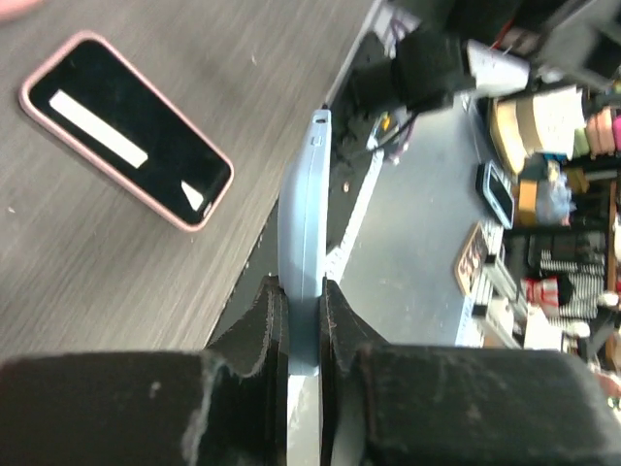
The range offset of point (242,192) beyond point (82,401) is 33.2 cm.
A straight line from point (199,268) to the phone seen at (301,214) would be 23.6 cm long.
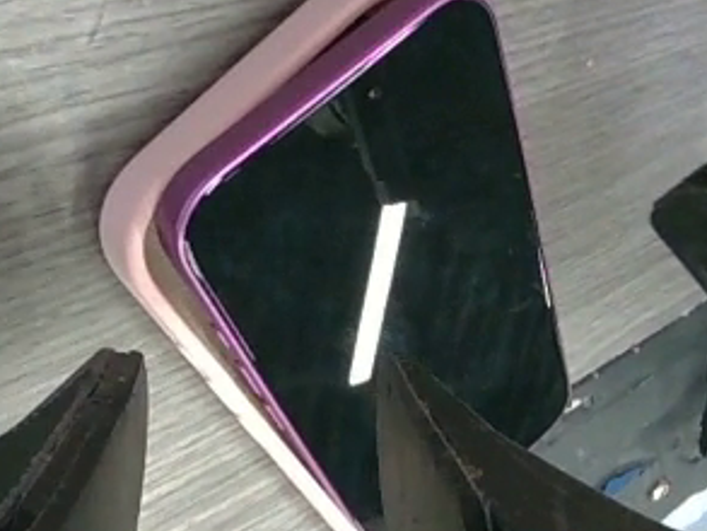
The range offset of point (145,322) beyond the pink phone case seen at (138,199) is 2.3 cm.
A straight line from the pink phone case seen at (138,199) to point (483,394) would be 11.0 cm long.
